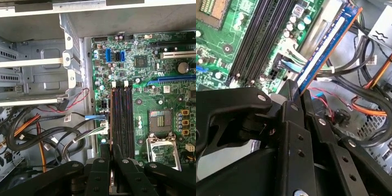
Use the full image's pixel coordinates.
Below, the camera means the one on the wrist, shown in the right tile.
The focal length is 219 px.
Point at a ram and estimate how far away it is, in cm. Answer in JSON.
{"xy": [326, 45], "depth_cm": 14.3}
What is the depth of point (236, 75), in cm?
28.4
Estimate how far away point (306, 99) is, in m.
0.147
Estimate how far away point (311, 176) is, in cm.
7.3
